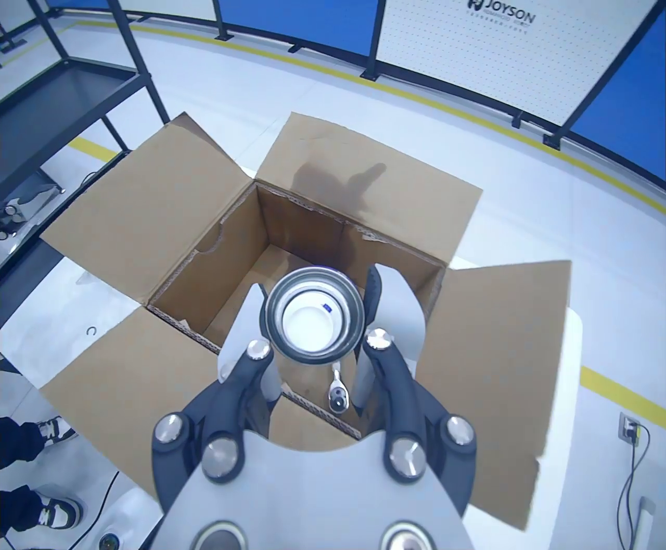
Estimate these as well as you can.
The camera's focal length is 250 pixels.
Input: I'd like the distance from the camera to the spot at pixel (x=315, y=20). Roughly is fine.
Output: around 1.8 meters
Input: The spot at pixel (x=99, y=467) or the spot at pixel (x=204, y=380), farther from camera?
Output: the spot at pixel (x=99, y=467)
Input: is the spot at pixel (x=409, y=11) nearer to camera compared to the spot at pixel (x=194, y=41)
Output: yep
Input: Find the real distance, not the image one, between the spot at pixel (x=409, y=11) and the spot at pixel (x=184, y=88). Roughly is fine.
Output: around 1.6 meters
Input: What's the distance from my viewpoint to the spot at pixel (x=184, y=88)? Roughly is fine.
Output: around 1.7 meters
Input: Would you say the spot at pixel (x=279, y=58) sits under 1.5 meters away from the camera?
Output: nope
